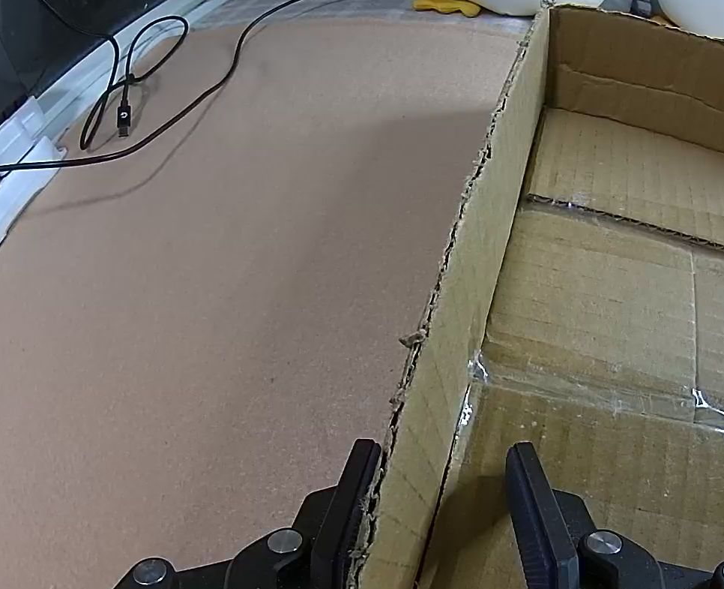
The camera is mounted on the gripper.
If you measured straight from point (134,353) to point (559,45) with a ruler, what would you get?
24.0 centimetres
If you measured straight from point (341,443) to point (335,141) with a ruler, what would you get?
15.3 centimetres
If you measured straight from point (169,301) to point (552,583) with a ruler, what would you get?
17.5 centimetres
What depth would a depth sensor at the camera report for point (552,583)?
6.2 centimetres
